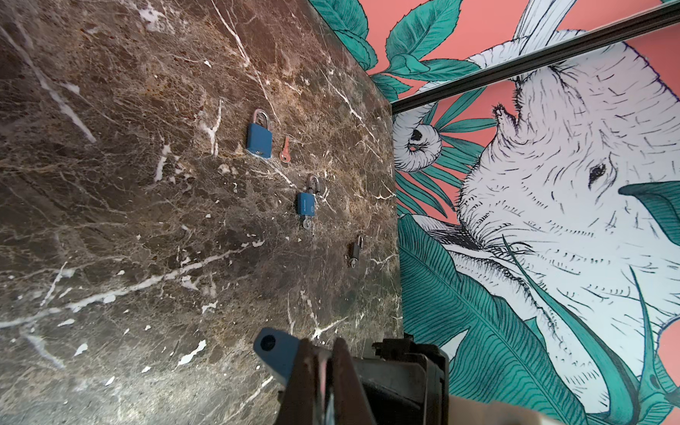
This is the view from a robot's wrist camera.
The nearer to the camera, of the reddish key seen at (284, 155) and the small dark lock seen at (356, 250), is the reddish key.
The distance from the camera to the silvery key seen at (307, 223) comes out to 44 cm.
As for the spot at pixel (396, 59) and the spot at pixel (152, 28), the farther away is the spot at pixel (396, 59).
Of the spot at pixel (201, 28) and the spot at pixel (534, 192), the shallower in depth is the spot at pixel (201, 28).
